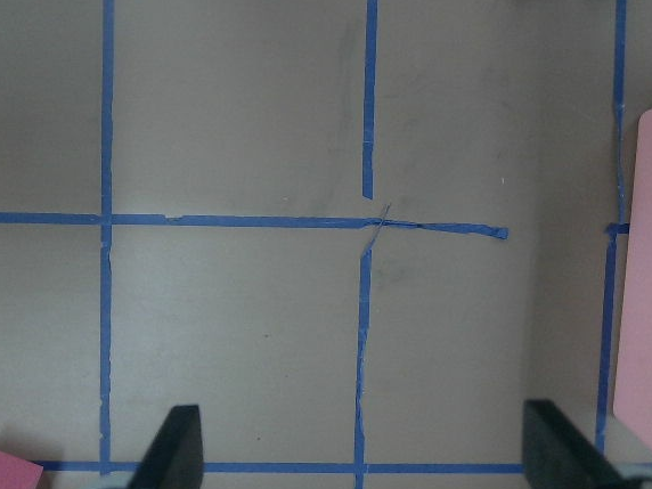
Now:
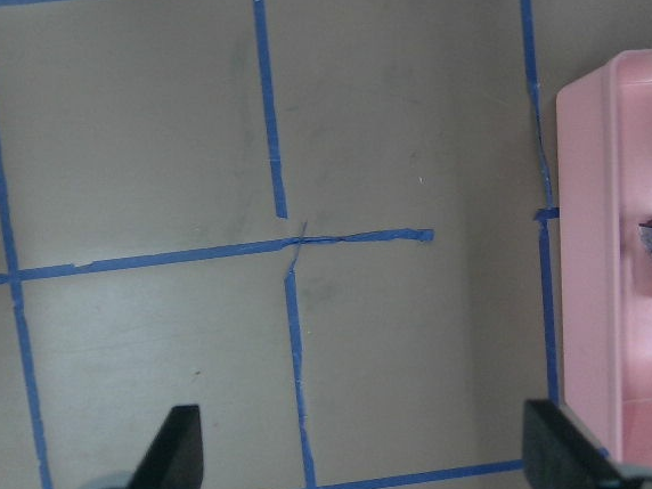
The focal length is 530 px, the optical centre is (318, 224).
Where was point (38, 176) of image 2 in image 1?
[143, 127]
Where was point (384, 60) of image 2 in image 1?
[483, 63]
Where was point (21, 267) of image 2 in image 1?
[114, 211]
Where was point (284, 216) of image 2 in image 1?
[369, 196]
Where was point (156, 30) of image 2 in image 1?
[275, 6]
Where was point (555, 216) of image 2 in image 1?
[625, 231]
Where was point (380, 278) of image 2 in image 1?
[451, 268]
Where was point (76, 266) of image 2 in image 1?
[167, 217]
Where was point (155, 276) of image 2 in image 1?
[239, 237]
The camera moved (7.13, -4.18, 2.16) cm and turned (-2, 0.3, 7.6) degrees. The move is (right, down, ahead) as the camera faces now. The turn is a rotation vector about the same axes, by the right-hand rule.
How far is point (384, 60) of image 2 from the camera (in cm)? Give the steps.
Match in image 1: (483, 63)
Lens distortion: small
Without the rotation = (483, 63) rotated by (2, -0.3, -7.6) degrees = (458, 22)
Parallax in x = 458 - 384 = 74 px
Pixels from centre = 458 - 318 = 140 px
Depth = (focal length * move right - pixels from centre * move ahead) / parallax = (530 * 7.13 - 140 * 2.16) / 74 = (3778.9 - 302.4) / 74 = 3476.5 / 74 = 47.0 cm
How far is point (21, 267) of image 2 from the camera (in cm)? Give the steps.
Match in image 1: (114, 211)
Lens distortion: small
Without the rotation = (114, 211) rotated by (2, -0.3, -7.6) degrees = (110, 220)
Parallax in x = 110 - 21 = 89 px
Pixels from centre = 110 - 318 = -208 px
Depth = (focal length * move right - pixels from centre * move ahead) / parallax = (530 * 7.13 - (-208) * 2.16) / 89 = (3778.9 - (-449.28)) / 89 = 4228.18 / 89 = 47.5 cm
